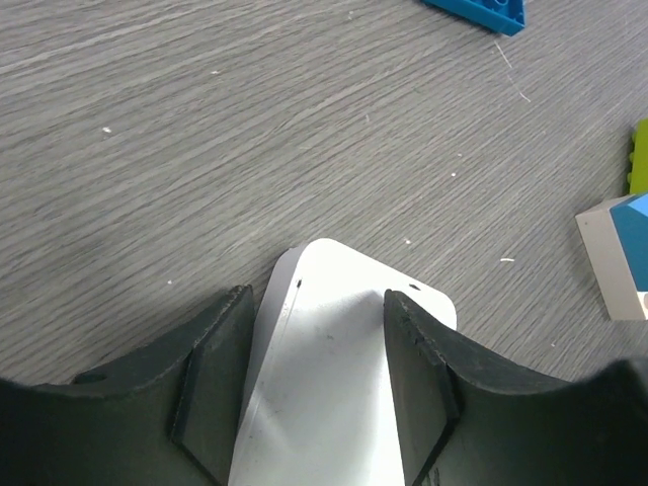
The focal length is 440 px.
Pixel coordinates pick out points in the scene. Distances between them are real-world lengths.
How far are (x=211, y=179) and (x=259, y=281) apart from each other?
4.0 cm

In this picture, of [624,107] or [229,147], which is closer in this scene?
[229,147]

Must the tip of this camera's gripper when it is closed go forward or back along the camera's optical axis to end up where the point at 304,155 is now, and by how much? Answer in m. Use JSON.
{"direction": "forward", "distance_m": 0.022}

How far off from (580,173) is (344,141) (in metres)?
0.16

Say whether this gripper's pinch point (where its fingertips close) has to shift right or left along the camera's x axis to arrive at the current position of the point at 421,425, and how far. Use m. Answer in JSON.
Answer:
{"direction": "right", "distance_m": 0.022}

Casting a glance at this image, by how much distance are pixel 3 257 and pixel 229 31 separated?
109 millimetres

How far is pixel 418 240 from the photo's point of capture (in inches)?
7.55

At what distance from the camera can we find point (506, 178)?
0.739ft

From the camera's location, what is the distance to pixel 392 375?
124 mm

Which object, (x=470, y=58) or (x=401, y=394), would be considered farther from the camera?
(x=470, y=58)

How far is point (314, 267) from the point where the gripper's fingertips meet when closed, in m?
0.01

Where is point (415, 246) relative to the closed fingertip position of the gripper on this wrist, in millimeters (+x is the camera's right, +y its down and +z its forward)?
(42, -17, 41)

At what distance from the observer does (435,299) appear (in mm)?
160

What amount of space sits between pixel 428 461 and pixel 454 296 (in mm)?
121

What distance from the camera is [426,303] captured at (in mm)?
157

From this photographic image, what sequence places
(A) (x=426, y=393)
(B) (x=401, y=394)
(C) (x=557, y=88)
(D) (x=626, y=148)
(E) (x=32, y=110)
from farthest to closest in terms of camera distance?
(D) (x=626, y=148) > (C) (x=557, y=88) > (E) (x=32, y=110) > (B) (x=401, y=394) > (A) (x=426, y=393)

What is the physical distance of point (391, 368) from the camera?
127 millimetres

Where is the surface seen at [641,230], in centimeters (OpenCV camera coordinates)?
(16.1, -0.6, 22.0)

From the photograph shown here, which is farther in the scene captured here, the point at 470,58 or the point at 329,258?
the point at 470,58

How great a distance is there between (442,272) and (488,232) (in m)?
0.04

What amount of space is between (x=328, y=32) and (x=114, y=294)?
0.14 m

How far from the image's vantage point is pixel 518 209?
22.6cm

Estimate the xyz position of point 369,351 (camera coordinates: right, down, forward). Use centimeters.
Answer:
(1.5, 3.6, 14.5)

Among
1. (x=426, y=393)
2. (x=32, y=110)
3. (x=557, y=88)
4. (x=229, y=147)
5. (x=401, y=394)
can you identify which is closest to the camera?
(x=426, y=393)

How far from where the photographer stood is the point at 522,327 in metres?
0.21

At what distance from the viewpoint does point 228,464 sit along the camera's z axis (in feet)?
0.37

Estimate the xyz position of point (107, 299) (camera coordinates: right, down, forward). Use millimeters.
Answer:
(-66, 17, 132)
